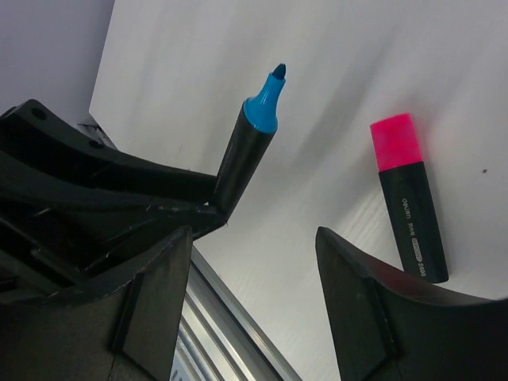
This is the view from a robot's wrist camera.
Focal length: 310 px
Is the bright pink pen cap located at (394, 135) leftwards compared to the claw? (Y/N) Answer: N.
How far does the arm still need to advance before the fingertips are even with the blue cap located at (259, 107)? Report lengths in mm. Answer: Approx. 40mm.
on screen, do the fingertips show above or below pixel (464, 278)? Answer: Above.
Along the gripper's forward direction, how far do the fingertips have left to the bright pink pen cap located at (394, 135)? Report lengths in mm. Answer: Approx. 71mm.
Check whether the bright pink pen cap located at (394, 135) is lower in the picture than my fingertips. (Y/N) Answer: N.
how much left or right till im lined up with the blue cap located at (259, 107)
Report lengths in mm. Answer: 3mm right.
